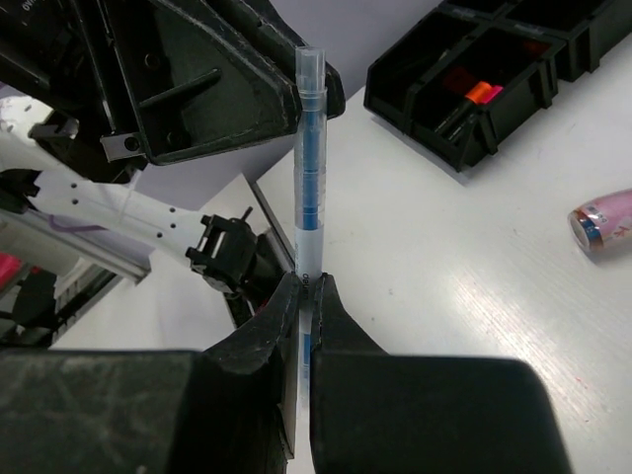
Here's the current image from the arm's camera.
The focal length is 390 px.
Q1. Quick one: depth of pixel <278, 192>?
A1. 70.7 cm

Q2. Give me the range from the camera to pixel <582, 86>.
A2. 48.5 cm

Q3. Estimate the camera's range to pixel <382, 262>.
A3. 51.2 cm

Q4. Depth of pixel <396, 363> from the viewer?
A4. 3.3 cm

Q5. how far away is pixel <396, 363> from pixel <435, 130>
A5. 57.0 cm

Q6. Let me check the distance from pixel <347, 35> to pixel <382, 262>.
A6. 45.4 cm

Q7. Tell me which of pixel <435, 130> and pixel <453, 282> sits nearer to the lens.
A7. Pixel <453, 282>

Q8. What's the distance from my viewpoint to pixel <347, 35>?
A8. 71.3 cm

